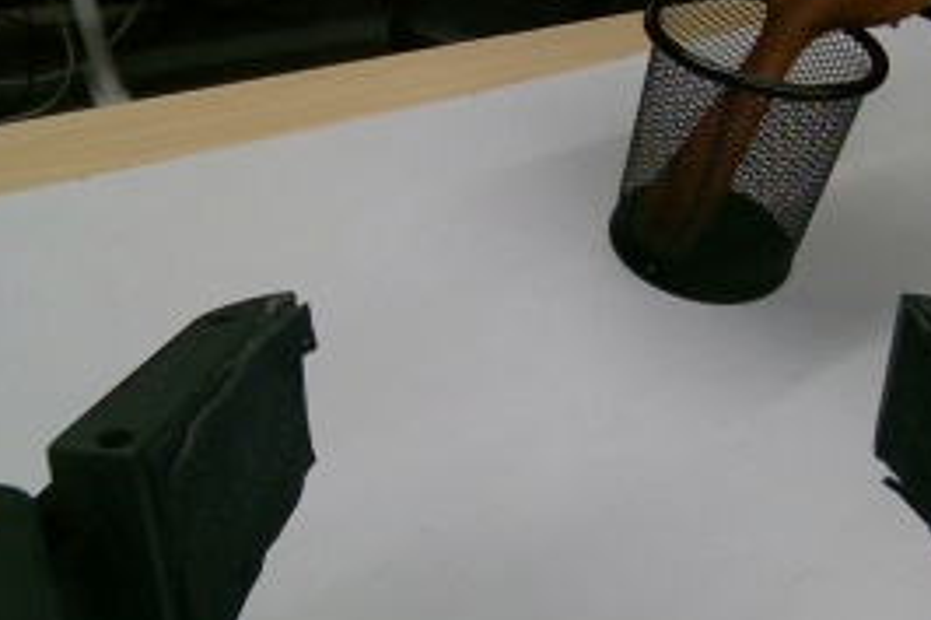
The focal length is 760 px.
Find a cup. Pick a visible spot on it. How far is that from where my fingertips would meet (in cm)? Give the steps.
Where the fingertips would meet: pixel (613, 350), depth ~ 11.2 cm
Cup: pixel (740, 134), depth ~ 26.6 cm
Ahead = object depth - fingertip depth = 26.6 - 11.2 = 15.4 cm
Right of the fingertips ~ 5.8 cm
Down from the fingertips ~ -7.3 cm
Straight-line distance = sqrt(ahead**2 + right**2 + down**2) = sqrt(15.4**2 + 5.8**2 + (-7.3)**2) = 18.0 cm
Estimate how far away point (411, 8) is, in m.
1.014
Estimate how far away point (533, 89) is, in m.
0.434
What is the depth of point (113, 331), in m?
0.269
